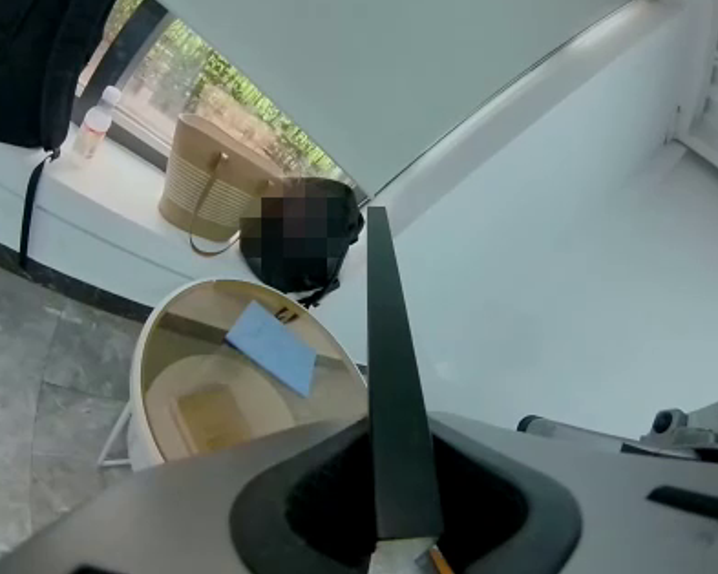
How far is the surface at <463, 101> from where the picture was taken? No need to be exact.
89 cm.
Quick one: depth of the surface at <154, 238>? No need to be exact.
67 cm.
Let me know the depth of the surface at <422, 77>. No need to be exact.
79 cm.
